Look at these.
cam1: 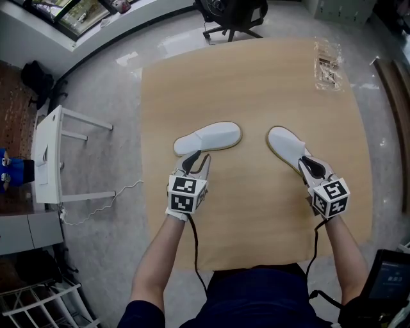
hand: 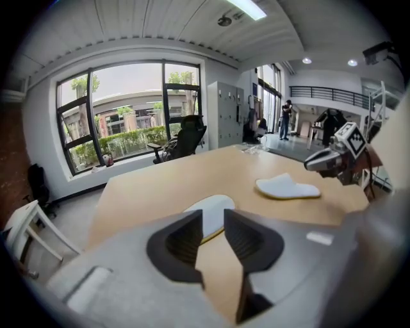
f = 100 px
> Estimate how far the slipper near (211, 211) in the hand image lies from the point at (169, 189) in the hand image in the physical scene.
about 0.19 metres
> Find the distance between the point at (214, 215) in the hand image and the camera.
about 0.21 metres
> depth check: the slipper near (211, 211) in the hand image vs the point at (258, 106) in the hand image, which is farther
the point at (258, 106) in the hand image
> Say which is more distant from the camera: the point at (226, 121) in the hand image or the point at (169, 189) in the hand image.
the point at (226, 121) in the hand image
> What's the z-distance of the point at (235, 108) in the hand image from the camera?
about 2.10 metres
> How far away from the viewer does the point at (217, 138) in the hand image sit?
about 2.13 metres
